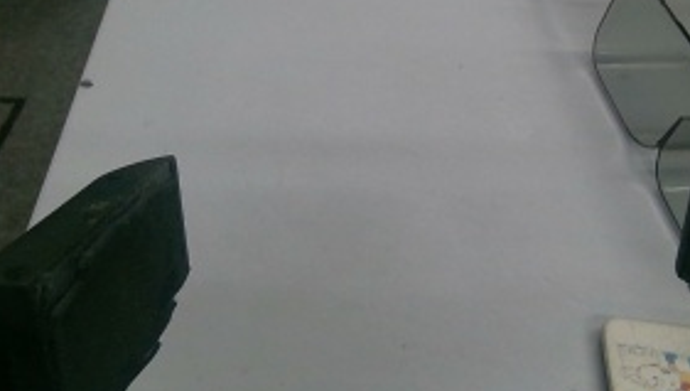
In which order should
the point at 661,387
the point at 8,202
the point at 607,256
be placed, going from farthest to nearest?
the point at 8,202 → the point at 607,256 → the point at 661,387

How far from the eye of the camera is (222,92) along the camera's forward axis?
196mm

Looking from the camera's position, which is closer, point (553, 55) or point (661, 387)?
point (661, 387)

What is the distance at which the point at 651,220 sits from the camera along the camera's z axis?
174 millimetres

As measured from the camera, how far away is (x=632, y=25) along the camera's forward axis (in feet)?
0.610

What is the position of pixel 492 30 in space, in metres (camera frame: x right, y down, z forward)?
(0.064, -0.072, 0.226)

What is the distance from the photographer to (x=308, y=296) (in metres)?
0.153

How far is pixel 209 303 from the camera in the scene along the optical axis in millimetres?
151

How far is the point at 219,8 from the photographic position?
0.223m

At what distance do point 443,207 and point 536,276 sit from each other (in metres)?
0.036

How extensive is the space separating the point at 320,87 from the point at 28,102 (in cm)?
112.0

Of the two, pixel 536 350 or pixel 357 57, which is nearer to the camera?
pixel 536 350

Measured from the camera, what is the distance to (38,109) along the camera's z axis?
110.1 cm

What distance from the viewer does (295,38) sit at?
0.215m

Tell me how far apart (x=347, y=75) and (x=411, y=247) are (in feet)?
0.253

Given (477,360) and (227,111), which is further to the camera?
(227,111)

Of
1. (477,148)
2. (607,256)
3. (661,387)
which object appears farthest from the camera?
(477,148)

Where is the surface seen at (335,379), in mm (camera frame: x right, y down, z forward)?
(-2, 47, 140)

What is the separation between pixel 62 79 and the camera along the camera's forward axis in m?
1.152

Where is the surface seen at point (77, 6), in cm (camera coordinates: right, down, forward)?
(-64.1, -45.5, 129.2)

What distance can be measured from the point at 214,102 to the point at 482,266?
0.358 ft

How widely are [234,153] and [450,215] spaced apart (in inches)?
2.92

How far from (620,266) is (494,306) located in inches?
1.77
